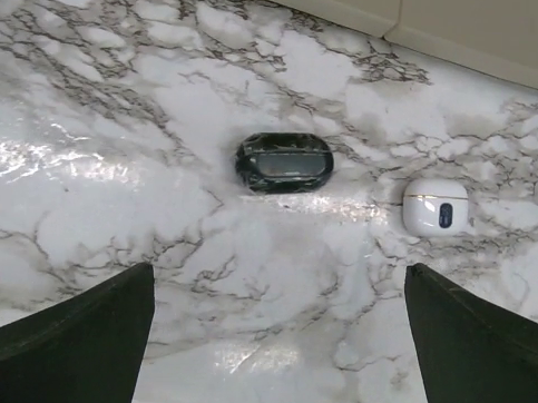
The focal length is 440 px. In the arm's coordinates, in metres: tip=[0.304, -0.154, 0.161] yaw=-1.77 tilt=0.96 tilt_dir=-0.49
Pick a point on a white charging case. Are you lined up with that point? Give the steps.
White charging case: pixel (436, 204)
Where the gripper would land if lowered straight down: (204, 252)
Error right in the image ≈ 0.163 m
Error up in the image ≈ 0.033 m
Image right, in the arm's axes = (cos(yaw), sin(yaw)) = (cos(-1.77), sin(-1.77)) = (-0.198, -0.980)
Image up, in the arm's axes = (-sin(yaw), cos(yaw)) = (0.980, -0.198)
Move = error right × image right + error up × image up = 0.163 × (-0.198, -0.980) + 0.033 × (0.980, -0.198) = (0.000, -0.166) m
Goal = tip + move = (0.304, -0.154) + (0.000, -0.166) = (0.304, -0.320) m
Length of the move = √(0.000² + (-0.166)²) = 0.166 m
Lined up (within 0.02 m)? 0.166 ≥ 0.02, so no
